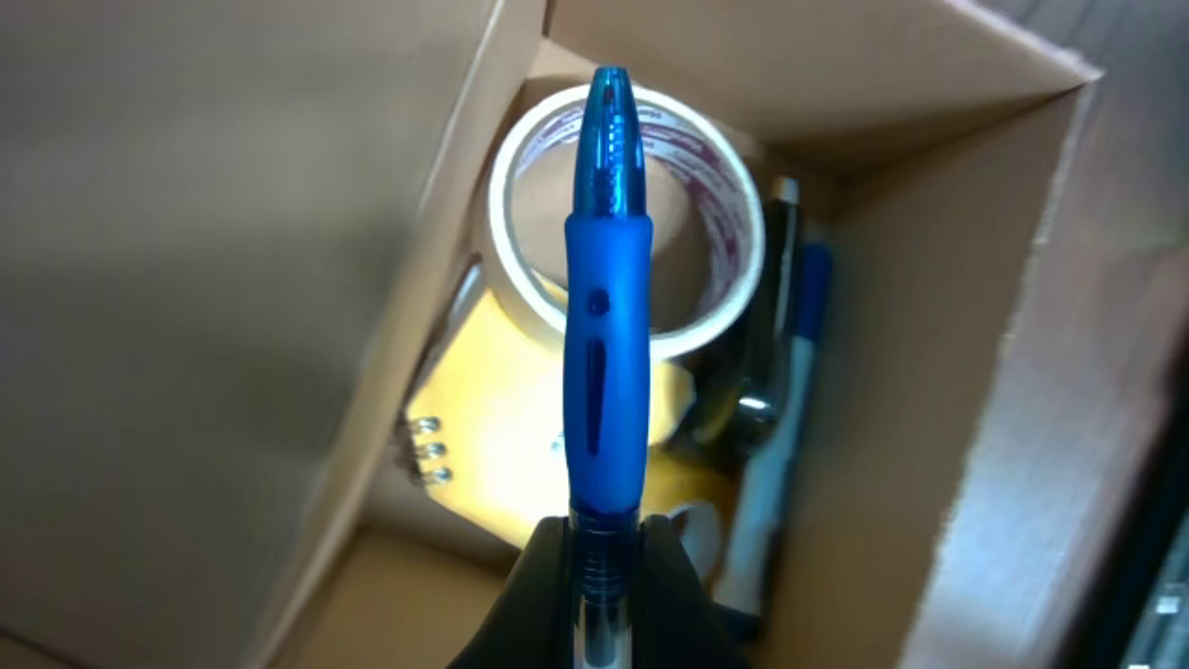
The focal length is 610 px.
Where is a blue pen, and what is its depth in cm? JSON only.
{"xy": [608, 223], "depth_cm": 7.2}
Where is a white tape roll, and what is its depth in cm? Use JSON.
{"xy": [688, 145], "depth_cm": 20.0}
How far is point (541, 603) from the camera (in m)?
0.066
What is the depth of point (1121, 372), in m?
0.268
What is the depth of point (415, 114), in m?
0.120
